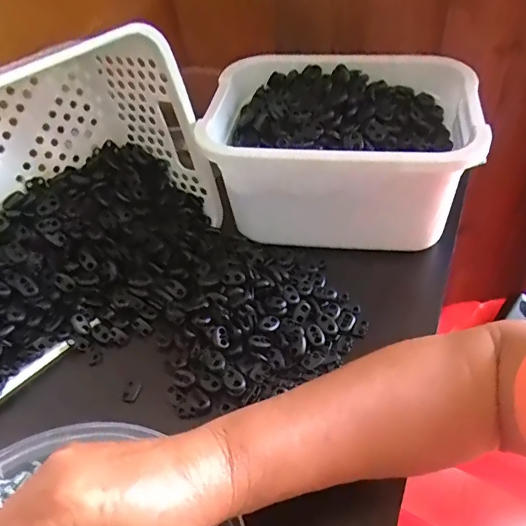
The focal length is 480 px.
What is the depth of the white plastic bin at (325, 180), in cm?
48.2
